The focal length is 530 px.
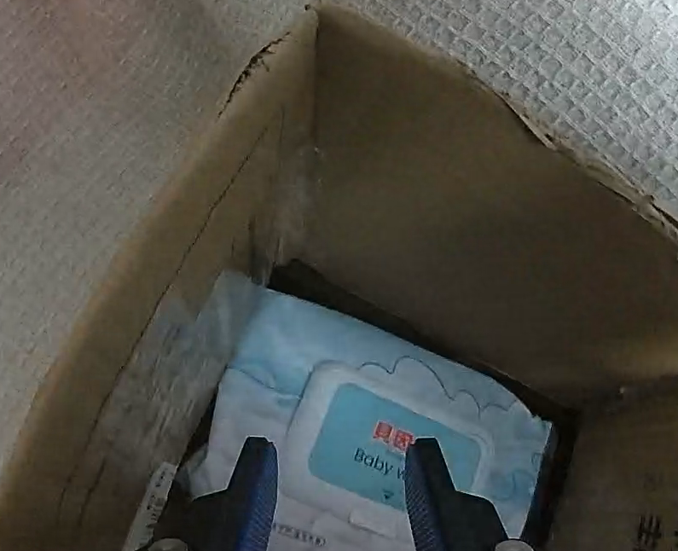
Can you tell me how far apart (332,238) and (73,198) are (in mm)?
158

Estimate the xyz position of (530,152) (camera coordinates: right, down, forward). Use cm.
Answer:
(5.9, -3.9, 15.2)

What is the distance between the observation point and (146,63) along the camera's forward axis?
0.278 m

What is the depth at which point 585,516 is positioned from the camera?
220 millimetres

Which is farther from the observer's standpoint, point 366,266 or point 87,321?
point 366,266

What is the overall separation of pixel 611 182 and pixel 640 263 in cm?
3.8

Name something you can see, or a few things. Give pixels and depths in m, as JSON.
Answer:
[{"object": "open brown cardboard box", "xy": [530, 281], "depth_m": 0.196}, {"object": "white flip lid", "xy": [385, 443], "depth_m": 0.211}]

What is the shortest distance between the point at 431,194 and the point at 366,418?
9.6cm

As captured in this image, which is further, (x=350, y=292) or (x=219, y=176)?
(x=350, y=292)

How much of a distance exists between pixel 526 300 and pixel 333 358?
0.277 feet

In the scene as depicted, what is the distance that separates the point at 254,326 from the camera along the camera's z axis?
0.715 ft

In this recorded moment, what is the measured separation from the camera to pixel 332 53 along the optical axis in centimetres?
15.0

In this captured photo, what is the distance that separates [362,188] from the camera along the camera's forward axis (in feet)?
0.634

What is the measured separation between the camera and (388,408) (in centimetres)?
21.7

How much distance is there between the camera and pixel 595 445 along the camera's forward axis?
23.9 cm

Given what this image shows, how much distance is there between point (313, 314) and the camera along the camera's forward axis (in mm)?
227

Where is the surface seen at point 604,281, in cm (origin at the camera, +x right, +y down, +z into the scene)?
(9.9, 0.1, 17.9)
